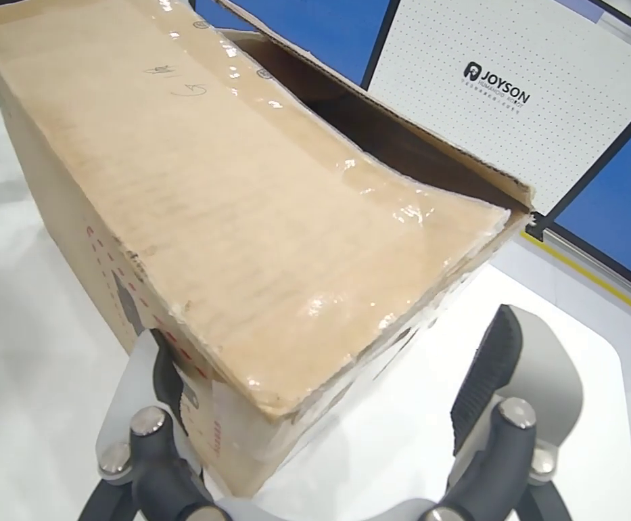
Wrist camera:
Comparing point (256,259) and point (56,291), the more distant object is point (56,291).
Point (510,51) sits 181.3 centimetres from the camera.
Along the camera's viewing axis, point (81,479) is 19.1 centimetres out.
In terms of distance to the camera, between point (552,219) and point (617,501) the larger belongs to point (552,219).
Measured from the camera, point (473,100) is 202.0 centimetres away.
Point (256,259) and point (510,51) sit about 233.1 centimetres from each other.
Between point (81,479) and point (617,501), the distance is 45.3 centimetres.
